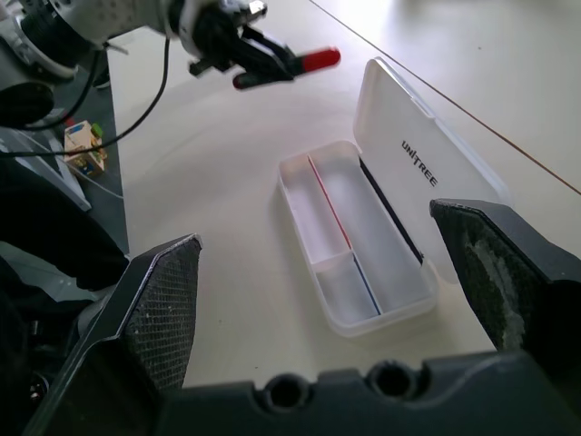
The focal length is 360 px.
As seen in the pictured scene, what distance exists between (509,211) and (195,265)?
0.079 m

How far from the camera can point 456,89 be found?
0.420 metres

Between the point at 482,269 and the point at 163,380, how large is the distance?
0.069 m

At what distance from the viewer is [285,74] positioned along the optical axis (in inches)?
13.29

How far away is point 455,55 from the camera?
0.462m

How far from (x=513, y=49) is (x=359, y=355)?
443 mm

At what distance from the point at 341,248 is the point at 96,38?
0.959 feet

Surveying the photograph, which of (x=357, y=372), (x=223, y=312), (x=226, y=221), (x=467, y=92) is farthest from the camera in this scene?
(x=467, y=92)

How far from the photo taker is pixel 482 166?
210 millimetres

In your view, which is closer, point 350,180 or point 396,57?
point 350,180

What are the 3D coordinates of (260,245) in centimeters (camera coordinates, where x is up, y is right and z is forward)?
(-2.6, -2.3, 32.3)

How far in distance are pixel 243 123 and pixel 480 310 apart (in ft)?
1.309

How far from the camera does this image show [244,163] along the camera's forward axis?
394 mm

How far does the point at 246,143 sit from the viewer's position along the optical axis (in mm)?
415

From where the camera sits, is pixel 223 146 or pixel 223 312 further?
pixel 223 146

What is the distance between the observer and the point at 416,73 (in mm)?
452

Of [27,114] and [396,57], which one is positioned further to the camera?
[396,57]

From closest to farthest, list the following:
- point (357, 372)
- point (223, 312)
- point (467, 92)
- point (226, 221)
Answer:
point (357, 372)
point (223, 312)
point (226, 221)
point (467, 92)

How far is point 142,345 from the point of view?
64mm

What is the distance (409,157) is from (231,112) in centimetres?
26.2

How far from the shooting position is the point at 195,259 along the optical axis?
0.101 m

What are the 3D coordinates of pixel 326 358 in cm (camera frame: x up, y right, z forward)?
(-10.0, 2.9, 25.3)

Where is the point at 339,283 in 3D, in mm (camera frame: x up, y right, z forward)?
(-53, 42, 285)
